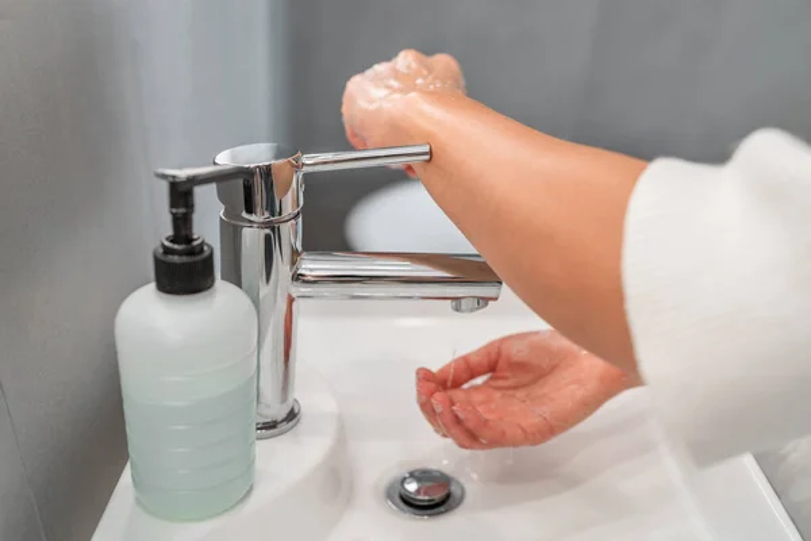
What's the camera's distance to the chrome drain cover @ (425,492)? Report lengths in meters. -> 0.830m.
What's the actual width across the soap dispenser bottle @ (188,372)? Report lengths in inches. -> 3.1in.
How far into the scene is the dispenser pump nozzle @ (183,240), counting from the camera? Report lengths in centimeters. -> 63.6cm.
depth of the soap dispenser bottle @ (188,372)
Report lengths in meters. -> 0.665m.
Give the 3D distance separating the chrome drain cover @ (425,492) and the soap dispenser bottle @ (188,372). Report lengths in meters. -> 0.238m.
